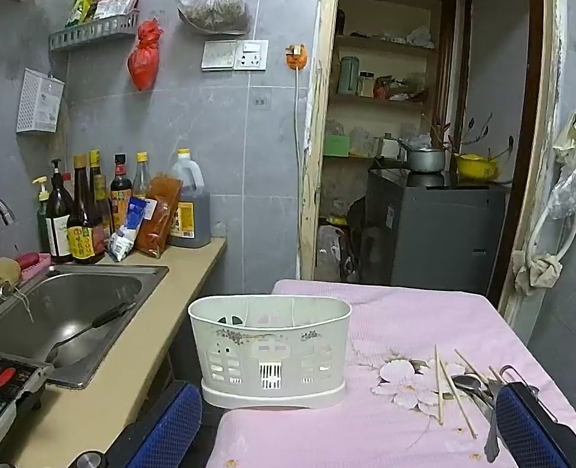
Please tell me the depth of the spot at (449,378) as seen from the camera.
~44.3 cm
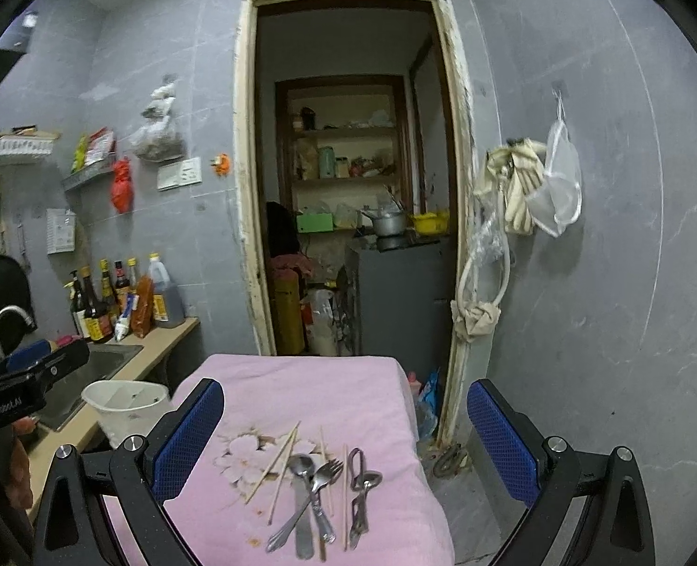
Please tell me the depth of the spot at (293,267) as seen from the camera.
~186.4 cm
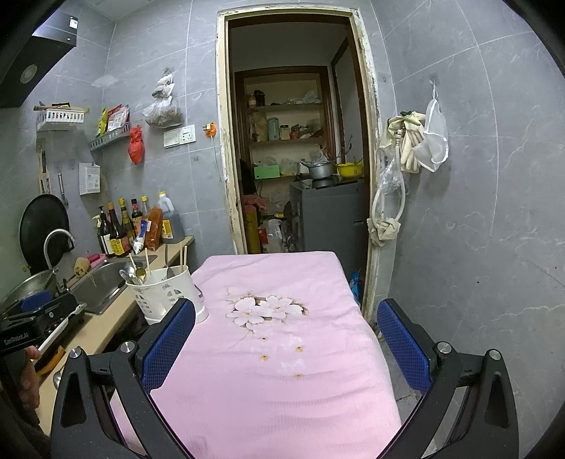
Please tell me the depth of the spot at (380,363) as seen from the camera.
~30.2 cm
